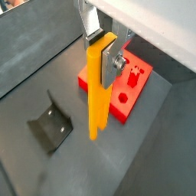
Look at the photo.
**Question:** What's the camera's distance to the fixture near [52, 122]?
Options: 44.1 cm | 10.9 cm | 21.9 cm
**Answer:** 44.1 cm

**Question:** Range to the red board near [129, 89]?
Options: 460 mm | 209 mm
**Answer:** 460 mm

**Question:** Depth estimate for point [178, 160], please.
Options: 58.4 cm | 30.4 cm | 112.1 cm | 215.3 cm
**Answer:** 30.4 cm

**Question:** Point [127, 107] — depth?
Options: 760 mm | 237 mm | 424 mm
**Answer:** 424 mm

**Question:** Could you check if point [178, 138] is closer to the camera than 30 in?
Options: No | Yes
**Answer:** Yes

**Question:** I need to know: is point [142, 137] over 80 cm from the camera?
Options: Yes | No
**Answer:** No

